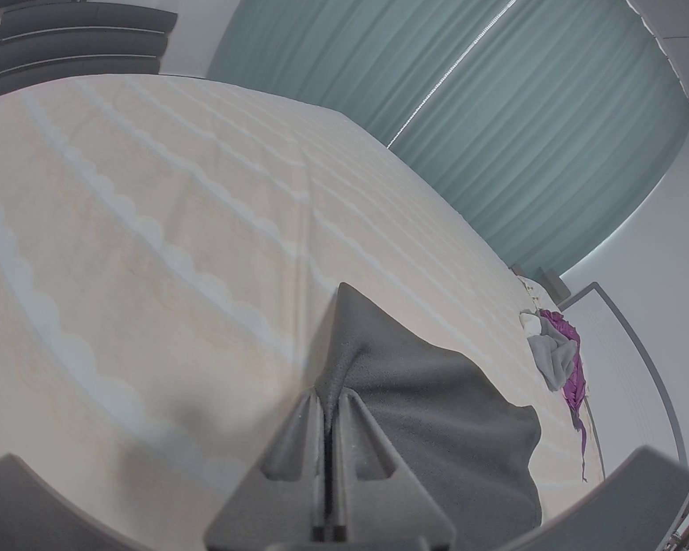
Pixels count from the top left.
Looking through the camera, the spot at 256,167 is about 9.1 inches away.
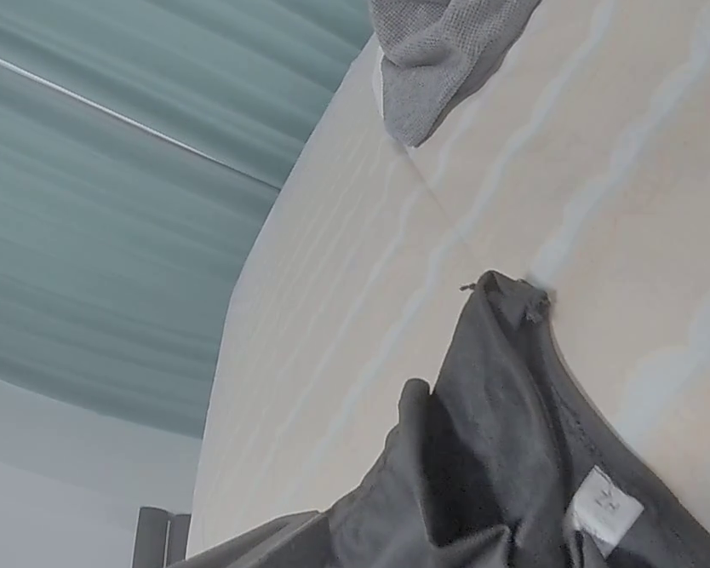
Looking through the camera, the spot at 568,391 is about 5.1 inches away.
